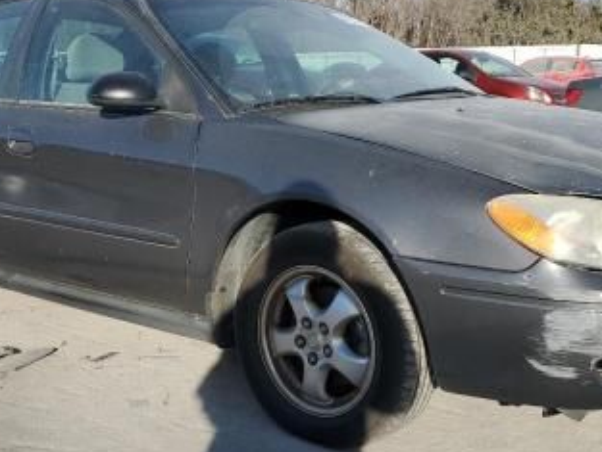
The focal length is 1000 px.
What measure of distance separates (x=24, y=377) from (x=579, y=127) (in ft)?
7.72

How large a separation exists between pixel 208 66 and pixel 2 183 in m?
1.10

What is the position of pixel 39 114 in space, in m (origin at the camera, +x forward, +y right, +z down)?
(4.09, -1.06, -0.45)

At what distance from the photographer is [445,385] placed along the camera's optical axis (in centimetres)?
299

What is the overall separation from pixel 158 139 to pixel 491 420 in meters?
1.56

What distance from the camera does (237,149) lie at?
344 centimetres

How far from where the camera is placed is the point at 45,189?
402 cm

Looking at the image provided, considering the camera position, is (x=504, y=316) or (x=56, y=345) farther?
(x=56, y=345)

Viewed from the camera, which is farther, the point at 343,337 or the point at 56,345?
the point at 56,345

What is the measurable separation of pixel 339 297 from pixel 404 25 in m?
42.3

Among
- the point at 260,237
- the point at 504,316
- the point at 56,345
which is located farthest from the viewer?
the point at 56,345

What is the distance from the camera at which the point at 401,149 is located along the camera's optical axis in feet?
10.2

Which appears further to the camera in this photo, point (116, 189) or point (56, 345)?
point (56, 345)

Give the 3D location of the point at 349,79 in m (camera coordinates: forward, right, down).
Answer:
(3.99, 0.19, -0.58)

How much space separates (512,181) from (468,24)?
44.5m

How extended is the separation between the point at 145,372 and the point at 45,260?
1.99ft

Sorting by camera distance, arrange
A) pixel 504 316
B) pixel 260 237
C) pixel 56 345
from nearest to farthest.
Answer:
pixel 504 316 < pixel 260 237 < pixel 56 345

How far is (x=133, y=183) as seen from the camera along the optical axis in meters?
3.69

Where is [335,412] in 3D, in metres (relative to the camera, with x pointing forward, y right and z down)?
(3.20, 0.11, 0.60)

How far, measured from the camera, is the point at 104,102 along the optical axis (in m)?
3.57

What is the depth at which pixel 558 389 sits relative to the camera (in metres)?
2.83

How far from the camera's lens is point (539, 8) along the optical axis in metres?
47.6

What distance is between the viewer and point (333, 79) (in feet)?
12.9
